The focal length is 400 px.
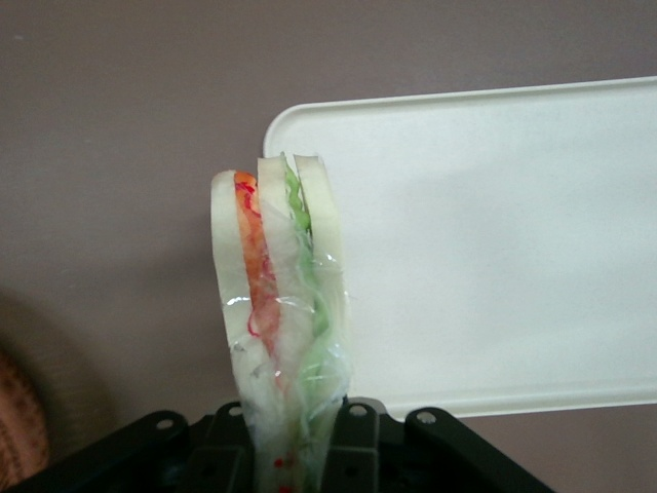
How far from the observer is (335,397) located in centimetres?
11.6

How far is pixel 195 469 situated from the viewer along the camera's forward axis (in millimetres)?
86

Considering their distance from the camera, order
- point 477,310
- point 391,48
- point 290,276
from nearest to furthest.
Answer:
1. point 290,276
2. point 391,48
3. point 477,310

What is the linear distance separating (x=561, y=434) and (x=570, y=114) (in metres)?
0.275

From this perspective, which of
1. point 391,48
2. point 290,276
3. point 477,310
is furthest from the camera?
point 477,310

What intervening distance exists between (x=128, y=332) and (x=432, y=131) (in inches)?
11.89

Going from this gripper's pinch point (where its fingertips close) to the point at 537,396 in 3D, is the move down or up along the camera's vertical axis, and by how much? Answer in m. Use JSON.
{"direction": "down", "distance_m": 0.074}

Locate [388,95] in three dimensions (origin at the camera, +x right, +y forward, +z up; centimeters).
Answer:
(4.5, 30.9, 12.2)

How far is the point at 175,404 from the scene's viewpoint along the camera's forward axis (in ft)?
1.146

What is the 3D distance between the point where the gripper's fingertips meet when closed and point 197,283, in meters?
0.198

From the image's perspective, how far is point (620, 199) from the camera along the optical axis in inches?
12.61

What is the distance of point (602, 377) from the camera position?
344 mm

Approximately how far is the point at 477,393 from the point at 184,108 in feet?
1.117

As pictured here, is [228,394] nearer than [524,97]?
No

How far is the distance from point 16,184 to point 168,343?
0.582 ft

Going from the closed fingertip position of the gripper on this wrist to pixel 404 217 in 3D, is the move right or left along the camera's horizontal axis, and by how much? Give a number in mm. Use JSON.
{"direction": "right", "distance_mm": 71}

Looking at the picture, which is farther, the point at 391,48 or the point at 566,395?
the point at 566,395

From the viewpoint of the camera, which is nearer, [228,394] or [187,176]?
[187,176]

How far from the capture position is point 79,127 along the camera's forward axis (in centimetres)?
31.4

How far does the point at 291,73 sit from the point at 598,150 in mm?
251

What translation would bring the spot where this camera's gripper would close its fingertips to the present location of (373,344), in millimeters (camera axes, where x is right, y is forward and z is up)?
(48, 174, -26)

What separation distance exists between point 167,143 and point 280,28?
12.5 cm

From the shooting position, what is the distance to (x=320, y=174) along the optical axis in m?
0.161

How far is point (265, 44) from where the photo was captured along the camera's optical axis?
30.4 cm

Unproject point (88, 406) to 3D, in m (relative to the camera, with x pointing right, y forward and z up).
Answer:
(-0.214, 0.349, -0.136)

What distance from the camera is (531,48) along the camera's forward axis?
0.995 ft

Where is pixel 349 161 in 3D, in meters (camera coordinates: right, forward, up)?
(0.014, 0.315, 0.071)
